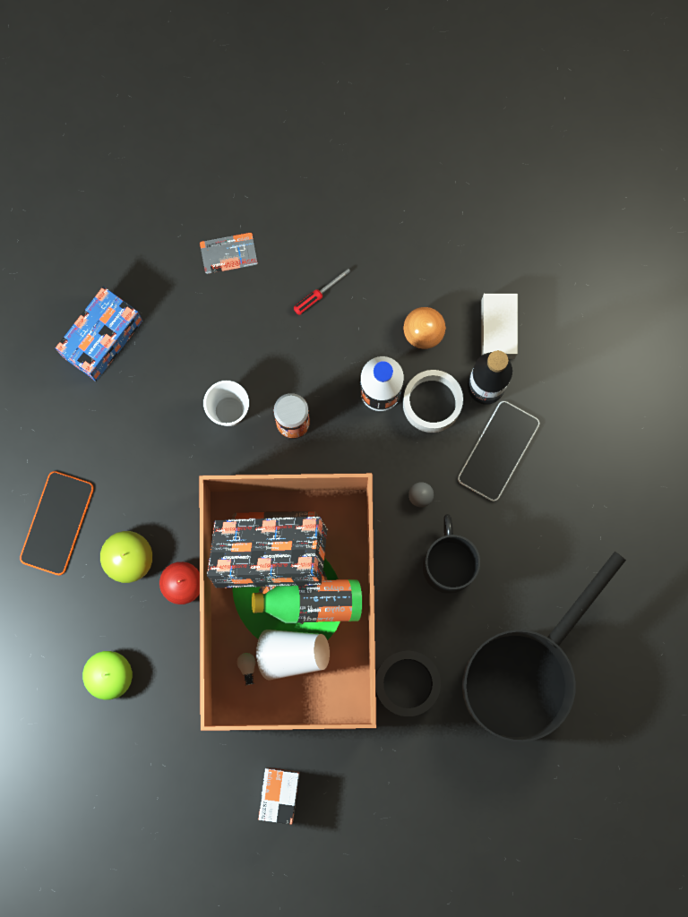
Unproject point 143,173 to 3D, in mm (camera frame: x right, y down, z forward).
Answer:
(-326, -465, 3102)

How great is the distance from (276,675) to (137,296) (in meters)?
0.66

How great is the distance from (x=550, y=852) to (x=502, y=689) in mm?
264

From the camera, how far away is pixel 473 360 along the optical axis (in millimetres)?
3064

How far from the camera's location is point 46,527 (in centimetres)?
301.9

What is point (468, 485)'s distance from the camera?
9.938ft

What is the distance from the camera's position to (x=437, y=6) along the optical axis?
314.0 cm

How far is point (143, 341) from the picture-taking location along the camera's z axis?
3.07 metres

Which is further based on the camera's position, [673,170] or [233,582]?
[673,170]

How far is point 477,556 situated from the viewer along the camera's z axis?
2.91m

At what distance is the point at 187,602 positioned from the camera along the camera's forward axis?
2975mm

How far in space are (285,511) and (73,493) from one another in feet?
1.12

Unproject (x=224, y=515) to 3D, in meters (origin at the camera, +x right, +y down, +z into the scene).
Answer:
(-0.190, 0.090, 3.028)

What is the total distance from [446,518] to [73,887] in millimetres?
815

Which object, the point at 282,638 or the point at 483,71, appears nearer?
the point at 282,638

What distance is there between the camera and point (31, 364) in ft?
10.04

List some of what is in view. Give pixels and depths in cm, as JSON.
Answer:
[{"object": "cup", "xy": [226, 403], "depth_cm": 305.0}, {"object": "phone", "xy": [56, 523], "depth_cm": 302.0}]
